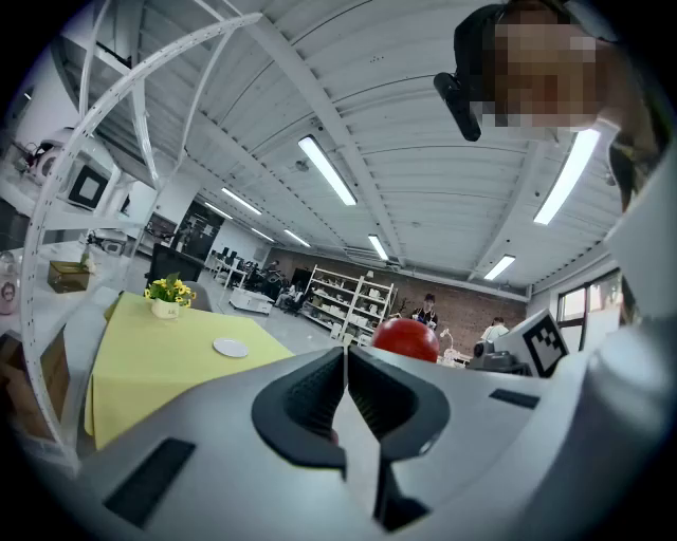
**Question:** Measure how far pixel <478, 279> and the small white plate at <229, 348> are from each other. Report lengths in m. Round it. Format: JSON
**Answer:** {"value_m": 5.3}

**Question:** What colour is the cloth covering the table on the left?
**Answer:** The cloth on the table is yellow.

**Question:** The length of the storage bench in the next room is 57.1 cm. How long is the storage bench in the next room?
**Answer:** 57.1 cm

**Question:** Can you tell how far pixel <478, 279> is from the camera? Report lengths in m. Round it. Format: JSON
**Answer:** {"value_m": 3.7}

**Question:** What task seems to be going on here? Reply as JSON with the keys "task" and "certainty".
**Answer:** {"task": "handling a round red object with a gripper", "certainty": "low"}

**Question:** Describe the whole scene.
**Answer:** A dark two-jawed gripper is seen up close in a large indoor workspace with a white ceiling and long strip lights. A table with a cloth, flowers and a plate stands to the left, and a round red object is just beyond the gripper. Shelves, a brick wall and a couple of people are in the background, and another person is close by at the upper right.

